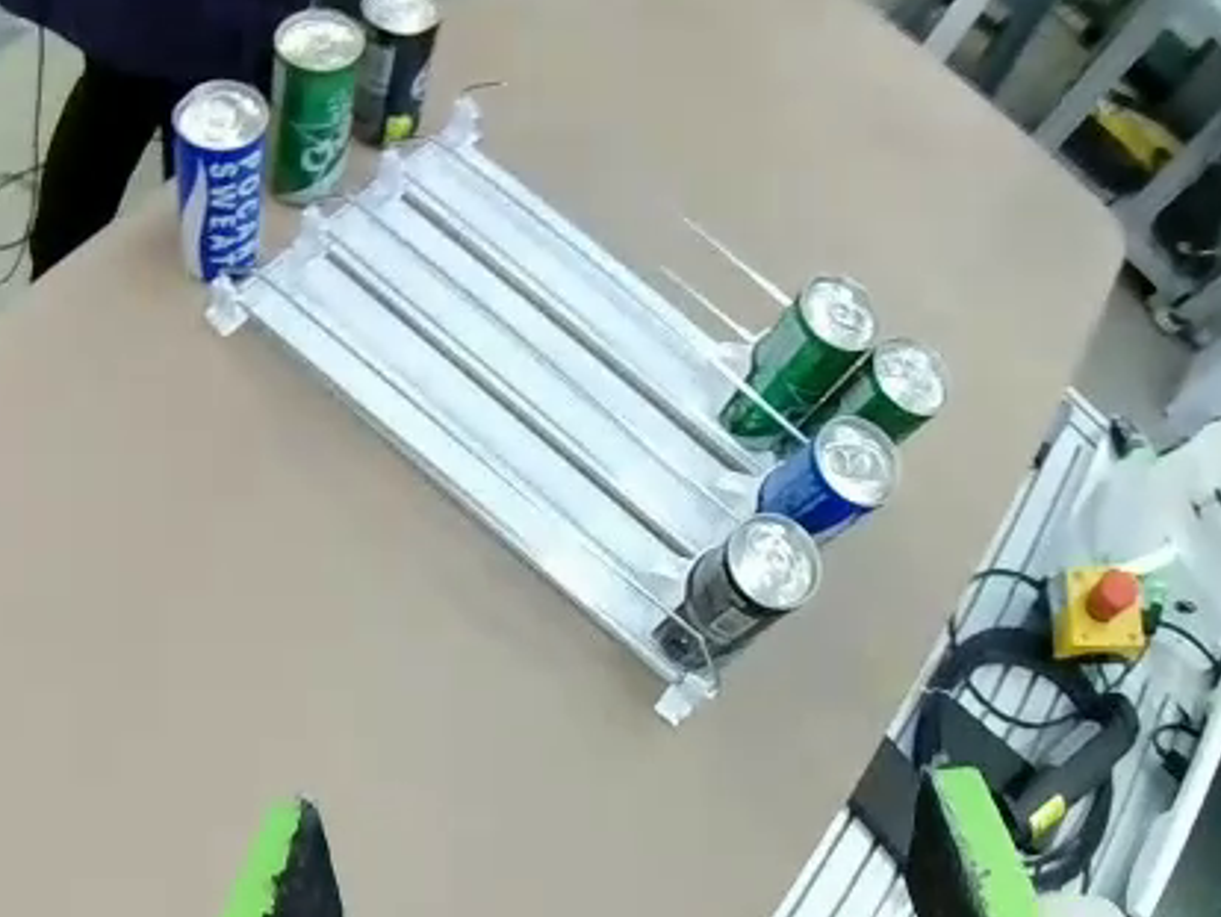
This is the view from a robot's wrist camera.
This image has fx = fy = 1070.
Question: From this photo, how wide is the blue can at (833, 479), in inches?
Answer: That'd be about 1.8 in.

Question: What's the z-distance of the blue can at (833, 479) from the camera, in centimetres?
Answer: About 53.9 cm from the camera.

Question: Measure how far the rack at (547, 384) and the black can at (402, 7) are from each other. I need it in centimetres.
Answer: About 26.2 cm, straight-line.

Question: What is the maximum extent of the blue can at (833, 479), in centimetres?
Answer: Somewhere around 6.8 cm.

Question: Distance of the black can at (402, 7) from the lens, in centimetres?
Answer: Approximately 62.5 cm.

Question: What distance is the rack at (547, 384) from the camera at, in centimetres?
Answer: The camera is 67.3 cm from the rack at (547, 384).

